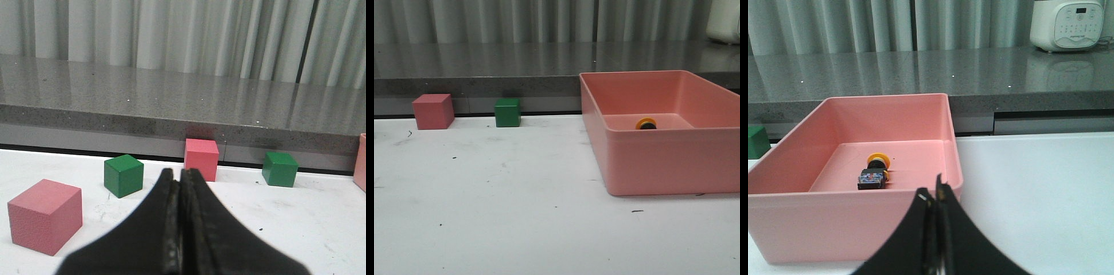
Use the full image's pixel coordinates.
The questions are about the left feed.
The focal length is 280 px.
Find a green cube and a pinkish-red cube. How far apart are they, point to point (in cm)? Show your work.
Green cube: at (280, 168), depth ≈ 52.8 cm
Pinkish-red cube: at (200, 159), depth ≈ 51.4 cm
Difference across the image ≈ 15.1 cm
Depth difference = 52.8 − 51.4 = 1.4 cm
Total distance = √(difference across the image² + depth difference²) = √(15.1² + 1.4²) = 15.2 cm
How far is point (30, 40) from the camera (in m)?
1.158
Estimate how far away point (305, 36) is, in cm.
112.3
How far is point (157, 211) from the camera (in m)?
0.083
